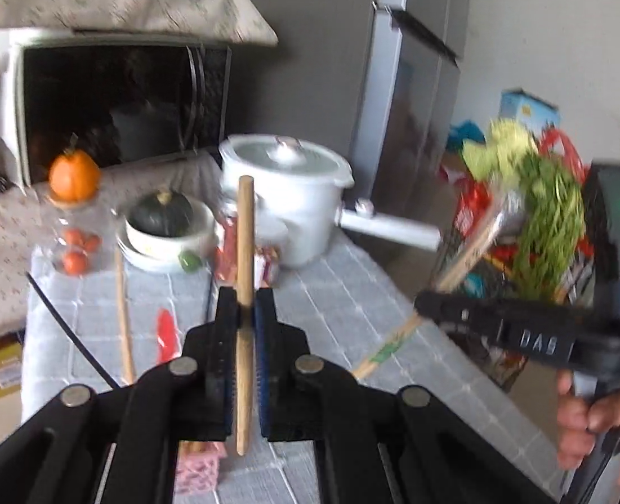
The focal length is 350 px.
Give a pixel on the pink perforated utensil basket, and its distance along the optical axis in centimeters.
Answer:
(198,467), 22.8 centimeters

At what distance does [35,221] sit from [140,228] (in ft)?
0.780

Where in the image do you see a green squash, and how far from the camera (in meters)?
(166, 226), 0.505 meters

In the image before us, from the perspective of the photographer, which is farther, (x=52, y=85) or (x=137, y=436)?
(x=52, y=85)

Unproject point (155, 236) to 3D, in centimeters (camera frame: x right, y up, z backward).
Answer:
(-23.8, 2.1, -49.7)

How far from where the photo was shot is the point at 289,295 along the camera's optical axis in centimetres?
56.3

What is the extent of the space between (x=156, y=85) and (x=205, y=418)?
645 mm

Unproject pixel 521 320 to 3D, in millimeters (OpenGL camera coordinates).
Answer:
(104, -36, -144)

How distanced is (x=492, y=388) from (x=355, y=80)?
66.3 centimetres

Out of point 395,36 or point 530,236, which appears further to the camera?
point 395,36

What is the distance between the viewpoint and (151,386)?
68mm

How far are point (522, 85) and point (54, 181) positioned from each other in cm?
309.0

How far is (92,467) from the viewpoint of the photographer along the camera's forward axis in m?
0.050

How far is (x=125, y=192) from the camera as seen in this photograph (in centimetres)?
63.4

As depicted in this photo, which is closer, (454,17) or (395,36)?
(395,36)

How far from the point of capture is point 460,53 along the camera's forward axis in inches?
44.08

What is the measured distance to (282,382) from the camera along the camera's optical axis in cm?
7.8

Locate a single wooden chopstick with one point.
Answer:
(244, 251)

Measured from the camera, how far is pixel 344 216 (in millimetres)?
626

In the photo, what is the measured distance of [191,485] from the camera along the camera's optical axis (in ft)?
0.817
